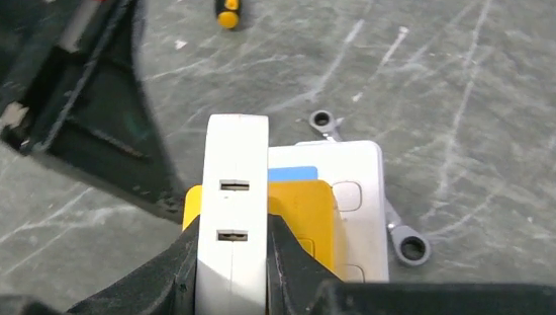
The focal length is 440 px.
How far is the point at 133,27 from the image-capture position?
0.223m

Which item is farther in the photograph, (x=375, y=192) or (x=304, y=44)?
(x=304, y=44)

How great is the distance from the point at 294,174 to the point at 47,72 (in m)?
0.129

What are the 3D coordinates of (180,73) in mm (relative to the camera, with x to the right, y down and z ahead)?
(-90, -77, 401)

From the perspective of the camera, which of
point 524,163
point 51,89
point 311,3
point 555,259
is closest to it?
point 51,89

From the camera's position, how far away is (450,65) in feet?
1.195

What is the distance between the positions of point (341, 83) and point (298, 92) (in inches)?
1.41

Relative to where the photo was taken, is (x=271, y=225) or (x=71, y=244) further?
(x=71, y=244)

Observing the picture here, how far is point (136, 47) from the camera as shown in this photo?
22.7 cm

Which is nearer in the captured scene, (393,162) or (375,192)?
(375,192)

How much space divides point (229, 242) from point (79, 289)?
246 millimetres

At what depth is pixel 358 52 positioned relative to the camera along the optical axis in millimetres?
385

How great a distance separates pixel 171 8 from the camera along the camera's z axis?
0.454 meters

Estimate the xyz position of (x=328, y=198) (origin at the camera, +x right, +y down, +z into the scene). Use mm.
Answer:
(19, 15, 166)

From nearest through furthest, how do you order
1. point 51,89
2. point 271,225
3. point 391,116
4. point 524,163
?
point 271,225, point 51,89, point 524,163, point 391,116

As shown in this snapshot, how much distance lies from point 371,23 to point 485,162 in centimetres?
16.4

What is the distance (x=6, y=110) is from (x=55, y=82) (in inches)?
1.28

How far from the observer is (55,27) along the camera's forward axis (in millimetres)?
197

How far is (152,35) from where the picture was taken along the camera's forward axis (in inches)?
17.11

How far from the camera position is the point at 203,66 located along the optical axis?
40.2 cm

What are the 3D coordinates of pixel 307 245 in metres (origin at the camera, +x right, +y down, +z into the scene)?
(0.011, 0.032, 0.158)

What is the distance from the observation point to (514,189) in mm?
300

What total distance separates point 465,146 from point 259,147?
25.1 cm
